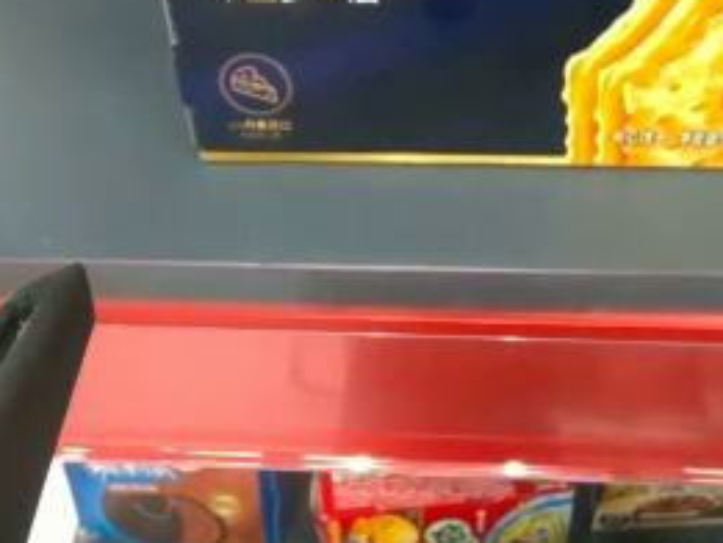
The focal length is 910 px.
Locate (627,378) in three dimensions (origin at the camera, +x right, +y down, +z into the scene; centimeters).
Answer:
(5.5, 2.2, 18.5)

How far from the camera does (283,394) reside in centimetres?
19.1

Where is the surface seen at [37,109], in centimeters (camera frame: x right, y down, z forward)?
(-8.1, -4.0, 23.2)

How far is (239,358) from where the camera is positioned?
7.42 inches

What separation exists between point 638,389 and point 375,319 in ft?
0.186

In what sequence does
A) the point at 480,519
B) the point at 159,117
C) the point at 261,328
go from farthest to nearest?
1. the point at 480,519
2. the point at 159,117
3. the point at 261,328

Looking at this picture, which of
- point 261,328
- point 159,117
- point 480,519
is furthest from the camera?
point 480,519

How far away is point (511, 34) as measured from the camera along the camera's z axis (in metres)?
0.187

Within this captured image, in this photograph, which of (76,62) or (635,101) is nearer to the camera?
(635,101)

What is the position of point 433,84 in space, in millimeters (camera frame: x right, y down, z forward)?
(15, -39, 197)

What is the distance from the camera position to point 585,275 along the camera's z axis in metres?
0.187

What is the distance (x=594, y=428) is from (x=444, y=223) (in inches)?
2.15

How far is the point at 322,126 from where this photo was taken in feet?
0.676

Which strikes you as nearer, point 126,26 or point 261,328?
point 261,328

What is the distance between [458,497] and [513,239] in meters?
0.317

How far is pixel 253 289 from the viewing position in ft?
0.624

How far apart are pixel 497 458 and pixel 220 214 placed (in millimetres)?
81

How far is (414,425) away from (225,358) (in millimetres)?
42

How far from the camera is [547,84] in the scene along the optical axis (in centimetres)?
19.5

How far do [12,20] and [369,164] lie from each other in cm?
12.0

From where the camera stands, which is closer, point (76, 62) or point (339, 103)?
point (339, 103)

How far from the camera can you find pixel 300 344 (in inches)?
7.34

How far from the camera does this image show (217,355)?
0.619 feet
